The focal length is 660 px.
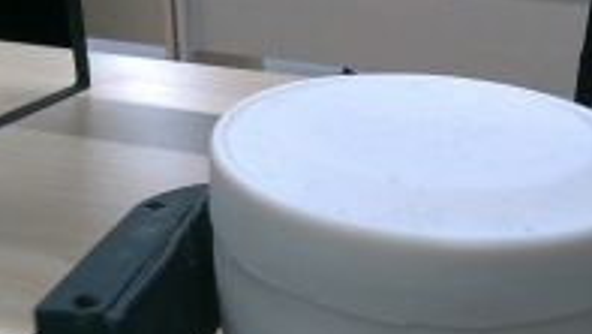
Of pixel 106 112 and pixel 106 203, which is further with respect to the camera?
pixel 106 112

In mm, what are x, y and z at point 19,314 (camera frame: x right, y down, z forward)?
(-94, 51, 234)

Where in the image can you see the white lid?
(431, 197)

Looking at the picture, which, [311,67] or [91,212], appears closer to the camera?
[91,212]

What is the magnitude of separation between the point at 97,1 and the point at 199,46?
0.264 m

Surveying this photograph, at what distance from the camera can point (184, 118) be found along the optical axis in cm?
41.9

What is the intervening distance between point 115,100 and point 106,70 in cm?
7.8

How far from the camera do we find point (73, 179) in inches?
13.25

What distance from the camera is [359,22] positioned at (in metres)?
1.547

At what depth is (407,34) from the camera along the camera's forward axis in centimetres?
152.0

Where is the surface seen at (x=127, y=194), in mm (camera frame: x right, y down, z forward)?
(-78, 13, 319)

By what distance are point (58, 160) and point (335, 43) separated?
1.281m

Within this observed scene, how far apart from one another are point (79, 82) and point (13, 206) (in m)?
0.181

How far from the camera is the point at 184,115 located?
423mm

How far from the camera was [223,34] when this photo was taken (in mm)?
1665

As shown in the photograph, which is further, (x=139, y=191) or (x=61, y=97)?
(x=61, y=97)

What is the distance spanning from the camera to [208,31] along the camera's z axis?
1673mm

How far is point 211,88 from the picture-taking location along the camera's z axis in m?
0.479
